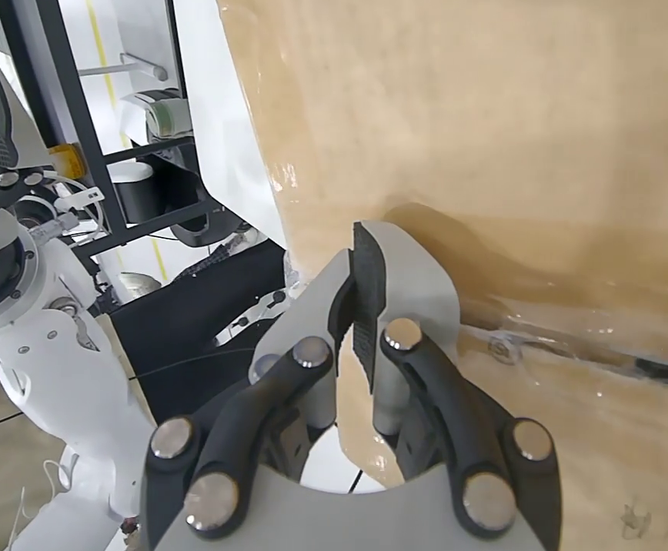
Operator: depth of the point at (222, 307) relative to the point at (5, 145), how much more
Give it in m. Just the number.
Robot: 0.770
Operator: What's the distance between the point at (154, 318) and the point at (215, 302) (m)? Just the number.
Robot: 0.126
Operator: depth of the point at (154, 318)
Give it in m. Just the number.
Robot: 0.831
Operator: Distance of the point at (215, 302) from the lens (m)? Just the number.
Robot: 0.899
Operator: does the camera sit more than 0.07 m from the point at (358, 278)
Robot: Yes.
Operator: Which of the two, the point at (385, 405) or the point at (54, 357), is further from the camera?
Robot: point at (54, 357)
